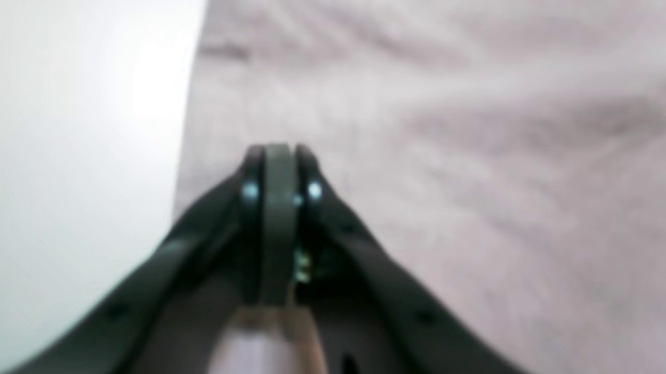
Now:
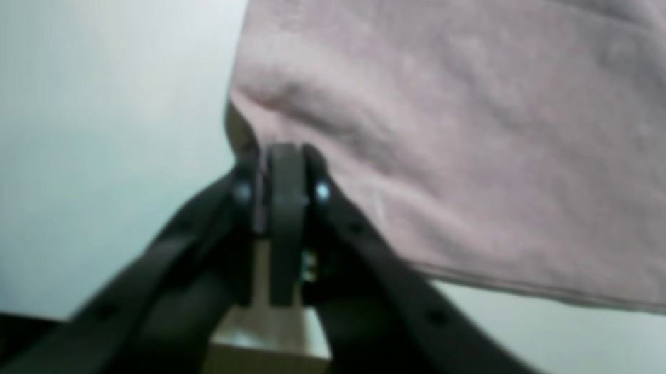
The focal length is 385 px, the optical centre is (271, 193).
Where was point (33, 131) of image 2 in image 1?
out of view
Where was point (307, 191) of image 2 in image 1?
on the gripper
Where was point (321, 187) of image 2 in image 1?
on the gripper
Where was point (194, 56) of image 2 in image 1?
out of view
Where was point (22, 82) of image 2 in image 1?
out of view
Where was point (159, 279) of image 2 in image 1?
on the gripper
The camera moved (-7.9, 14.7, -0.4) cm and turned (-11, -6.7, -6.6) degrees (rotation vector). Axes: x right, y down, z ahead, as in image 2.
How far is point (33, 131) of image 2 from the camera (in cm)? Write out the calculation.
In image 1: out of view, so can't triangulate
Depth by eye ≈ 11.7 cm
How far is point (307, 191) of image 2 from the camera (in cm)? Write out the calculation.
In image 1: it moves with the camera, so can't triangulate
Depth by eye ≈ 9.8 cm
